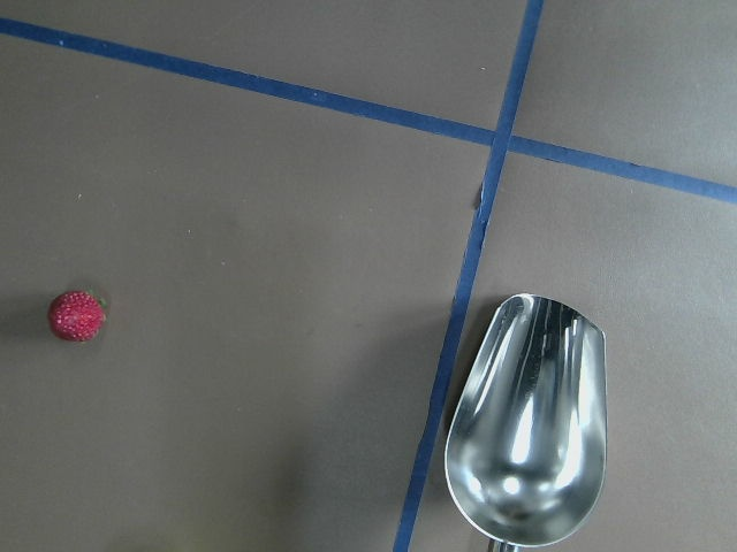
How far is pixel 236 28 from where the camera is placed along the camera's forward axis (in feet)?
1.105

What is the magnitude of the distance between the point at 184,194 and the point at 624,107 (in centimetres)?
28.8

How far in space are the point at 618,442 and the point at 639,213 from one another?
0.503 feet

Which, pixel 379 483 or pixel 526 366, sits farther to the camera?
pixel 379 483

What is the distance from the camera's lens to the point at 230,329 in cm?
35.0

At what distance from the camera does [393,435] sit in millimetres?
355

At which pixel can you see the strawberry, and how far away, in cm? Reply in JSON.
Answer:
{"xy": [76, 316], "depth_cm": 32.4}

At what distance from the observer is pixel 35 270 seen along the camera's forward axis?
0.347 metres

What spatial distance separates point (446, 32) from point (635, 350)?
9.48 inches

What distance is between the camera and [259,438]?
0.355 metres

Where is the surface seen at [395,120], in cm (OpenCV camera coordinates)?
(1.6, -9.9, 34.1)

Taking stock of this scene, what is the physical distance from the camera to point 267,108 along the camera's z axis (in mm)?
340

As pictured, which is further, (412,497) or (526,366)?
(412,497)

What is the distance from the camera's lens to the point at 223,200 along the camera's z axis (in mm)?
344

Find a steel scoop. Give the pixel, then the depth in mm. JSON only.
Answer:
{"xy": [529, 442], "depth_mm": 332}

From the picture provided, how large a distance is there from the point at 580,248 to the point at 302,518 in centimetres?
25.8

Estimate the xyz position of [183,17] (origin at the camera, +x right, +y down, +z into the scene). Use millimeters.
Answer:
(-118, -163, 336)

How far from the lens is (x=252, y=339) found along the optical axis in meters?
0.351
